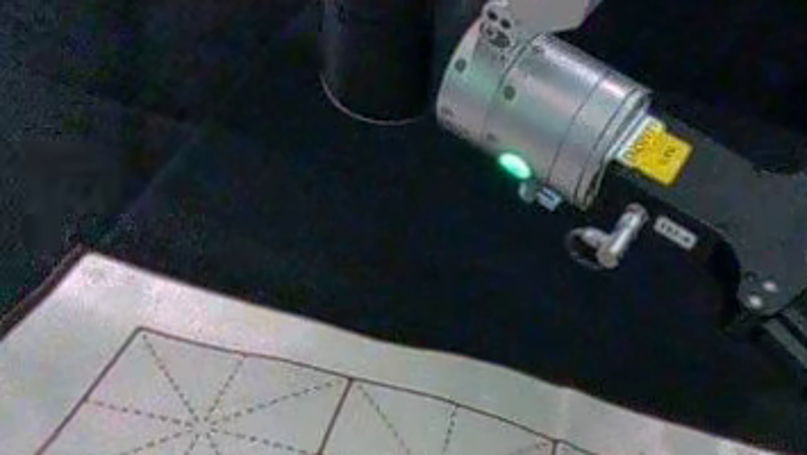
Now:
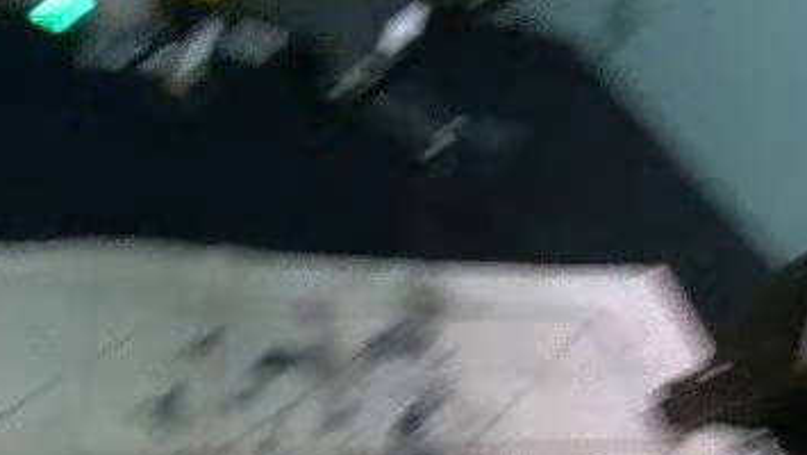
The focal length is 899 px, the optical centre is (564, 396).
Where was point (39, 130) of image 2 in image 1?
[448, 223]
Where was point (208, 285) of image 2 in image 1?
[556, 423]
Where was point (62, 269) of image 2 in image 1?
[438, 376]
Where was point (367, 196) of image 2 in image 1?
[718, 354]
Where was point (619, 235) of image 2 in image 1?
out of view
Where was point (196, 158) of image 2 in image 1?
[572, 278]
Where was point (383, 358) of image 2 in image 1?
out of view
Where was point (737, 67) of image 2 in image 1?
out of view
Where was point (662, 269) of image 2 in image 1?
out of view
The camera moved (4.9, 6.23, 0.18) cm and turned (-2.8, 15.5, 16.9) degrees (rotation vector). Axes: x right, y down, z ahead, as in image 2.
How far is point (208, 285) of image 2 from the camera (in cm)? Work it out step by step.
In image 1: (556, 423)
Lens distortion: small
Corrected for the turn = (556, 423) rotated by (2.8, -15.5, -16.9) degrees = (312, 418)
Disparity in y = 418 - 285 = 133 px
Pixels from centre = 418 - 396 = 22 px
Depth = (focal length · move down - pixels from centre · move ahead) / disparity = (899 · 6.23 - 22 · 0.18) / 133 = (5600.77 - 3.96) / 133 = 5596.81 / 133 = 42.1 cm
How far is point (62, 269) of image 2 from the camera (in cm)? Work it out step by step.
In image 1: (438, 376)
Lens distortion: small
Corrected for the turn = (438, 376) rotated by (2.8, -15.5, -16.9) degrees = (170, 407)
Disparity in y = 407 - 269 = 138 px
Pixels from centre = 407 - 396 = 11 px
Depth = (focal length · move down - pixels from centre · move ahead) / disparity = (899 · 6.23 - 11 · 0.18) / 138 = (5600.77 - 1.98) / 138 = 5598.79 / 138 = 40.6 cm
